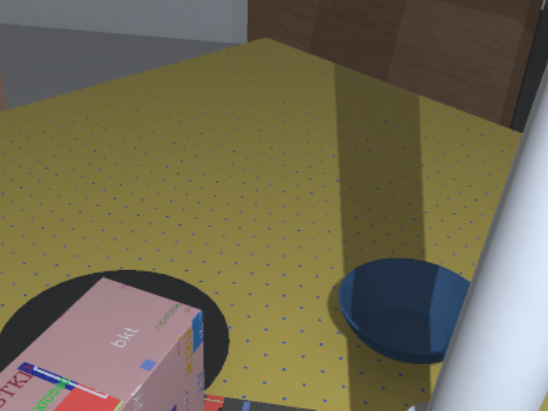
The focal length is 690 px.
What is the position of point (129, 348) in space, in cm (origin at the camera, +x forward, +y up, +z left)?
(33.0, -6.9, 7.0)

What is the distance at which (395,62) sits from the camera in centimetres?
180.4

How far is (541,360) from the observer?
0.930 feet

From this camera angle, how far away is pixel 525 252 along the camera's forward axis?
26.9 cm

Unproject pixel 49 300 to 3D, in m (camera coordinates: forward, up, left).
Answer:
(0.585, -0.082, 0.194)

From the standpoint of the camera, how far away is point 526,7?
150.8cm

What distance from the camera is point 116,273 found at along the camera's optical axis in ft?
2.03

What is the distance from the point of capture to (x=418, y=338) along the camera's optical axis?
1.902 ft

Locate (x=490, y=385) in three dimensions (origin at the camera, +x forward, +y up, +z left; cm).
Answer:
(29.2, -7.7, -9.2)

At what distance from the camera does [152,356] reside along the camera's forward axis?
1.069 ft

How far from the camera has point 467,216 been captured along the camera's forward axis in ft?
2.48

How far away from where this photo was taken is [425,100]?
1025mm
